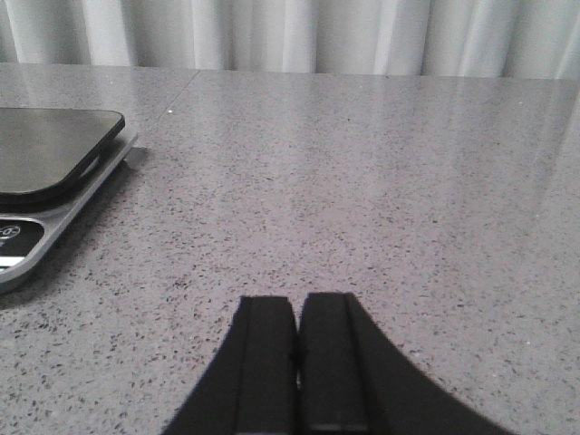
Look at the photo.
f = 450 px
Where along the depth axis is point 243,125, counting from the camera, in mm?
About 458 mm from the camera.
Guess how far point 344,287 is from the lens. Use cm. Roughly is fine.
The depth is 24 cm.
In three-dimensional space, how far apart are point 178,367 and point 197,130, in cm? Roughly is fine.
~29 cm
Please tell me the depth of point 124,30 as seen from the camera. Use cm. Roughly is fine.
Roughly 65 cm.
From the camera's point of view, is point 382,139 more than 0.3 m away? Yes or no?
yes
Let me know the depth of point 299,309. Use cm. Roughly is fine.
It's 23 cm away.
